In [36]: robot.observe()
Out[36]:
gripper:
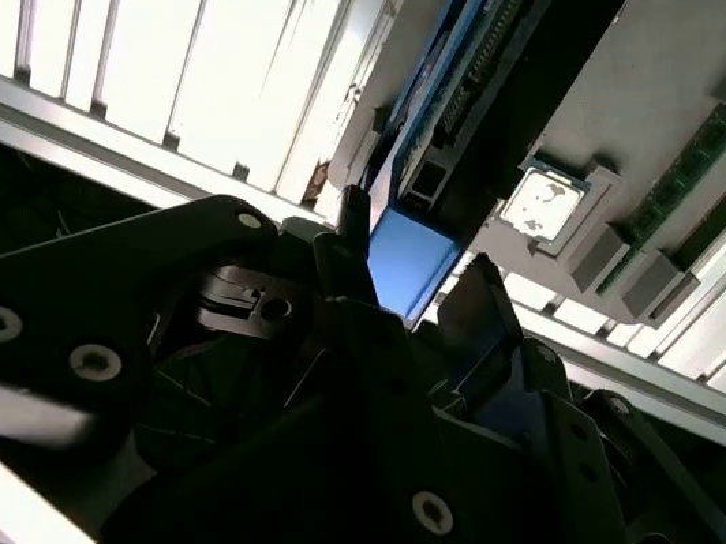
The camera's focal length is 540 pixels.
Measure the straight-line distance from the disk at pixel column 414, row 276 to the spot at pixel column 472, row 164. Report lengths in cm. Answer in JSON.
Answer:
{"value_cm": 3.2}
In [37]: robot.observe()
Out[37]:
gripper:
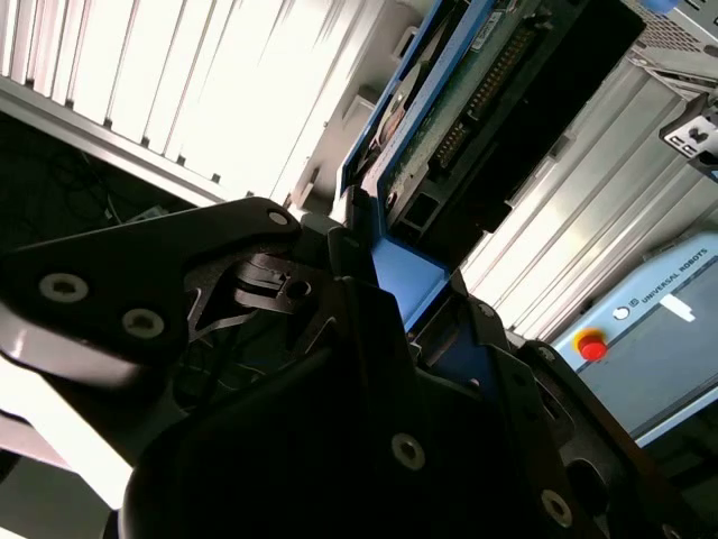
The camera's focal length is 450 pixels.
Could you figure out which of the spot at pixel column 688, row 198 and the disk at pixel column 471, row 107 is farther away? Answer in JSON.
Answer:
{"value": "spot at pixel column 688, row 198"}
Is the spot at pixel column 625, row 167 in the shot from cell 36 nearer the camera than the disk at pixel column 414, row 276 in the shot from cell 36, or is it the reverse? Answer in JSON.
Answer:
{"value": "disk at pixel column 414, row 276 in the shot from cell 36"}
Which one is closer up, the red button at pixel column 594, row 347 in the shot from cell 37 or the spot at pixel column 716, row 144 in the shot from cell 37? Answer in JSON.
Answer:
{"value": "spot at pixel column 716, row 144 in the shot from cell 37"}
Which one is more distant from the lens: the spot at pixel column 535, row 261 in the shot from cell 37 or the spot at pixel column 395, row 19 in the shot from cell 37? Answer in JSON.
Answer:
{"value": "spot at pixel column 535, row 261 in the shot from cell 37"}
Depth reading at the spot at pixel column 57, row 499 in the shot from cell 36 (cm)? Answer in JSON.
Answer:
{"value_cm": 6.0}
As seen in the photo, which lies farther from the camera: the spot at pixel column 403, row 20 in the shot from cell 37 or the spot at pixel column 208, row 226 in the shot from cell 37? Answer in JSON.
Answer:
{"value": "spot at pixel column 403, row 20 in the shot from cell 37"}
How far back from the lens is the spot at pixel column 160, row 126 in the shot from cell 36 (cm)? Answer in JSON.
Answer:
{"value_cm": 28.6}
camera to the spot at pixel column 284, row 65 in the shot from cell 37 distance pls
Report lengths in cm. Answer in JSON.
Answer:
{"value_cm": 41.4}
